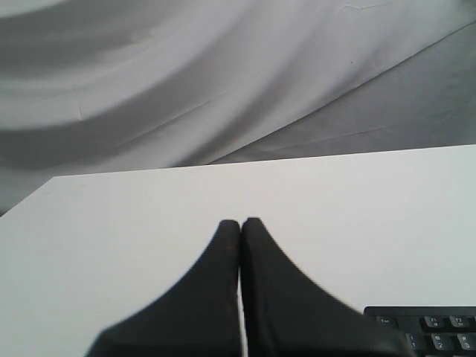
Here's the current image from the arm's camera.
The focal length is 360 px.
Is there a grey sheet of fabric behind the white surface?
Yes, there is.
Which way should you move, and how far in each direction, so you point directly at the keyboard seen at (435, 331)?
Right by 150 millimeters, down by 148 millimeters.
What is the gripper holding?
Nothing.
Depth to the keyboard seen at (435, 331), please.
Around 282 millimeters.
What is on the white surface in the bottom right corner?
A black object with keyboard-like keys.
